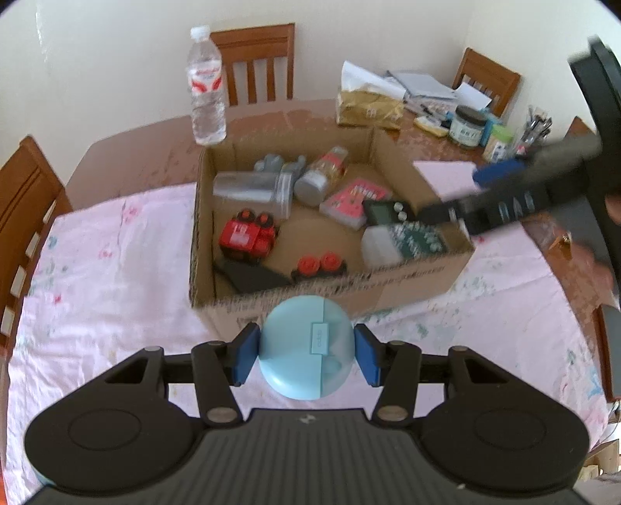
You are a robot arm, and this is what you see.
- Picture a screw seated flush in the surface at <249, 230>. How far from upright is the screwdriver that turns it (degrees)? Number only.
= 8
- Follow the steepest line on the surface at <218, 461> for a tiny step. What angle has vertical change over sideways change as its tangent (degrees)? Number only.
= 43
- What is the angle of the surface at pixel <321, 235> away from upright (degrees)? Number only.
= 87
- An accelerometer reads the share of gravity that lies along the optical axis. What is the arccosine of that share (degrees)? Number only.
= 40
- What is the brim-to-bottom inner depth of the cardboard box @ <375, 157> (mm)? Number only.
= 61
